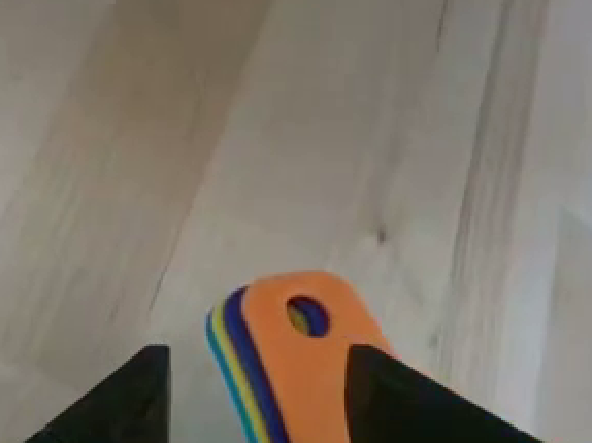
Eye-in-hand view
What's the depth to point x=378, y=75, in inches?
~10.1 inches
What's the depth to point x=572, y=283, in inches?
~10.9 inches
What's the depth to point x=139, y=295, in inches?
~7.1 inches
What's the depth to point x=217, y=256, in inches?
~7.8 inches
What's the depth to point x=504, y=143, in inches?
~11.1 inches
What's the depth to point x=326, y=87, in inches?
~9.5 inches
